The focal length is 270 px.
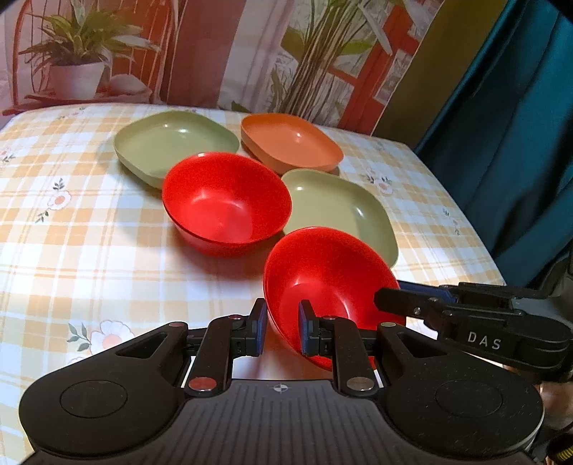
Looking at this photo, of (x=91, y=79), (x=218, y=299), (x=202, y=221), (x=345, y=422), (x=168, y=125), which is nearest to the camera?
(x=345, y=422)

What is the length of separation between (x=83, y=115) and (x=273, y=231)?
1.306ft

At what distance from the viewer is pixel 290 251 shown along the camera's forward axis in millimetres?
200

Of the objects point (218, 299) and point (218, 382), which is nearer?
point (218, 382)

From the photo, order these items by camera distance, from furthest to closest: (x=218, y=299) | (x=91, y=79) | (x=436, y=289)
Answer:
(x=91, y=79) > (x=218, y=299) > (x=436, y=289)

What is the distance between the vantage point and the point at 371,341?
94mm

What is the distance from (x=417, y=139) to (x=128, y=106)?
0.796 meters

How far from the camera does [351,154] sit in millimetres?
469

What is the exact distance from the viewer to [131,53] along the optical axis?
36.2 centimetres

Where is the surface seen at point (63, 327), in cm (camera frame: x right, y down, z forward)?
(-17.6, 6.9, 15.4)

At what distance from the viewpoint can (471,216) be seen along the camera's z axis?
0.489 m

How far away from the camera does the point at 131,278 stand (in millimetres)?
204

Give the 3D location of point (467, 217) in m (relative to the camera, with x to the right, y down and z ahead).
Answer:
(0.421, -0.056, 0.500)

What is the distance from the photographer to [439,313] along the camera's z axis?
0.478ft

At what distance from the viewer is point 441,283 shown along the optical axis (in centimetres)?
32.4

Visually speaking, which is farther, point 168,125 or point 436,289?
point 168,125

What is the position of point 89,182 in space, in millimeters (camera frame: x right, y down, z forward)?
(-222, -69, 248)

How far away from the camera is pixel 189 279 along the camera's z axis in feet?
0.731

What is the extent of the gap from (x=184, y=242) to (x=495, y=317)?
25.5 centimetres

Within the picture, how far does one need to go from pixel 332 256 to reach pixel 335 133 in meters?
0.384

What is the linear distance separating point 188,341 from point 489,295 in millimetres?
206

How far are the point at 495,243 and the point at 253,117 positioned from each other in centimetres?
53.1

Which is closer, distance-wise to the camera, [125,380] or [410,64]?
[125,380]
